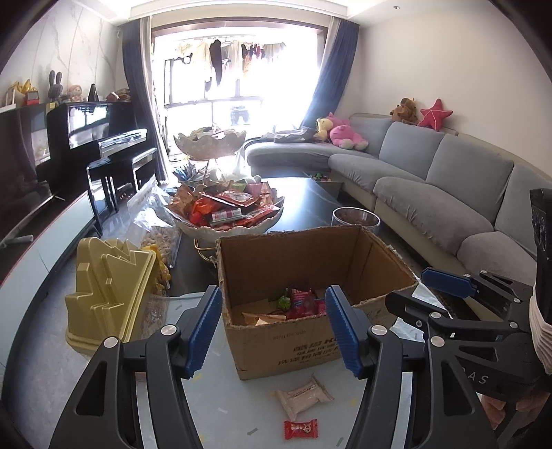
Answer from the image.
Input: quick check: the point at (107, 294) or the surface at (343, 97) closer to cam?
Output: The point at (107, 294).
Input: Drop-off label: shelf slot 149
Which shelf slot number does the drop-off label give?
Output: The label gives shelf slot 149.
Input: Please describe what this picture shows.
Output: A black two-fingered gripper reaches toward a table holding a cardboard box and some wrapped snacks, with a basket of packets, a grey sofa and a bright window behind.
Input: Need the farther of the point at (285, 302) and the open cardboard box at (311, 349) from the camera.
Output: The point at (285, 302).
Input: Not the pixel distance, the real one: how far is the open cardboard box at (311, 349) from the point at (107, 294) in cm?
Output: 26.2 cm.
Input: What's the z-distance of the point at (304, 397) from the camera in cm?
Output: 20.6 cm.
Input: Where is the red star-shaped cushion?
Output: On top of the sofa's backrest
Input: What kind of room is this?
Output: A living room
